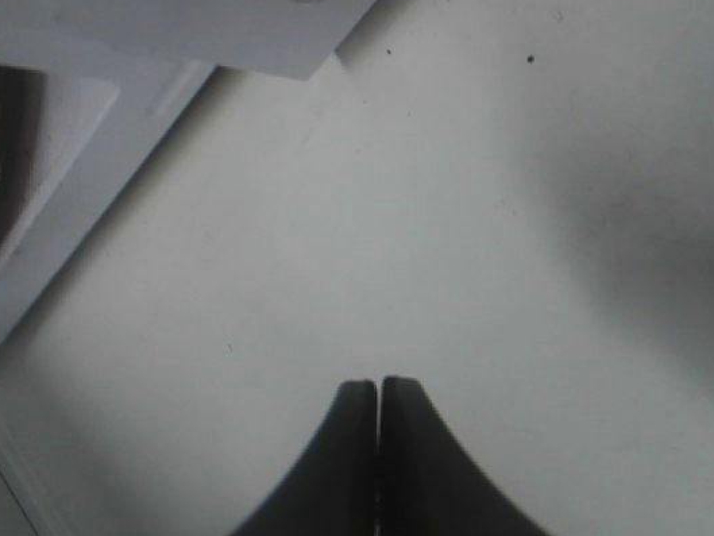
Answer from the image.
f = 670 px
Estimate the distance from the camera to the spot at pixel (305, 381). About 25.4 cm from the camera.
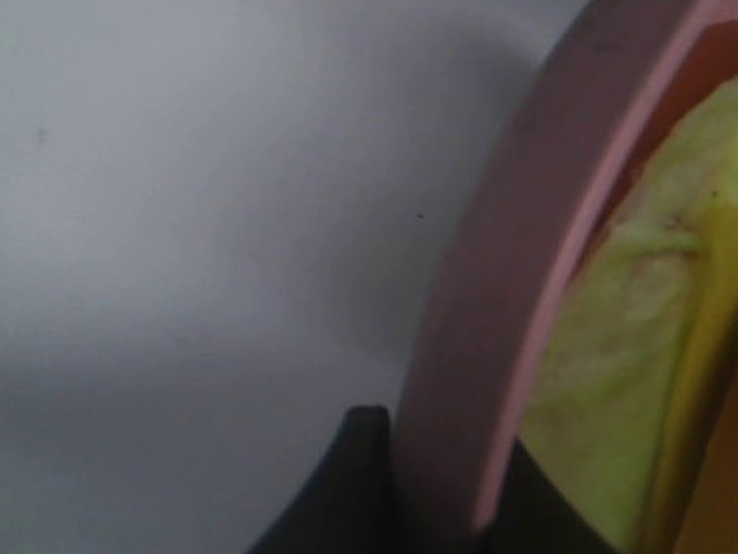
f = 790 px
Estimate the distance from the camera to the spot at pixel (565, 321). About 11.2 cm from the camera.
